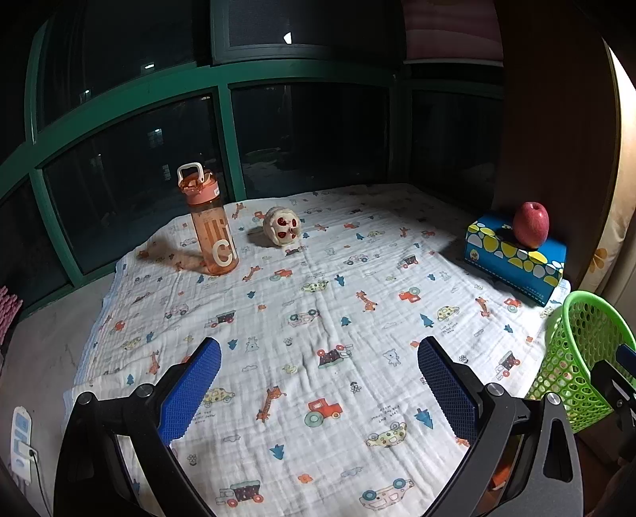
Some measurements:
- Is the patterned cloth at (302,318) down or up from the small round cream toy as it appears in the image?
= down
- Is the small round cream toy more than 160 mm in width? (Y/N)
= N.
